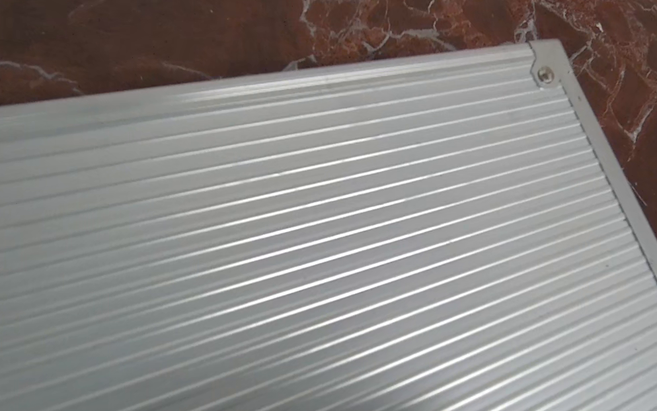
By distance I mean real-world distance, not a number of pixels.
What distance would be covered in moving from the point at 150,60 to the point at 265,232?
0.10 meters

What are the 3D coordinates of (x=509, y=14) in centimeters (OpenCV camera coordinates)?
(10.8, -10.6, 25.8)

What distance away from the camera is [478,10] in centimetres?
25.4

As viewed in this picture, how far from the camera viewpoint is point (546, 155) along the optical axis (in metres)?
0.20

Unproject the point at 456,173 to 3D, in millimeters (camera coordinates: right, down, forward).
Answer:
(54, -12, 182)

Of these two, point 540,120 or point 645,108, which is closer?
point 540,120

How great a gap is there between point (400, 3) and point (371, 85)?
6.7 centimetres

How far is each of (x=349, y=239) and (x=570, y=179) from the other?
0.11m

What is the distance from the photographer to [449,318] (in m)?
0.15

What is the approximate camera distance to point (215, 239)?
15.4cm

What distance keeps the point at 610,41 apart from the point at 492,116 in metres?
0.13

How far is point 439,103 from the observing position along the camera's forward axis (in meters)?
0.21

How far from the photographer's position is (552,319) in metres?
0.15

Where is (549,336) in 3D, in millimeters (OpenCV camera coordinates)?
(81, 45, 149)

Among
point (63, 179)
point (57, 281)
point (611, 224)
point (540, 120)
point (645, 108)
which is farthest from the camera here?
point (645, 108)

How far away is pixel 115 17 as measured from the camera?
0.700ft

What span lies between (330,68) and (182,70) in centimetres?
6.3

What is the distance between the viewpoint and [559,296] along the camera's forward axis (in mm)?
158

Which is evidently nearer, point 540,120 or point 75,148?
point 75,148

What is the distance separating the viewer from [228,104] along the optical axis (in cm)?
19.0

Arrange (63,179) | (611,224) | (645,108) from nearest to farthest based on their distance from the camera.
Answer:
(63,179), (611,224), (645,108)

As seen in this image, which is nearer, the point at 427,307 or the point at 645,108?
the point at 427,307

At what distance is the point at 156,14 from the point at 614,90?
9.75 inches
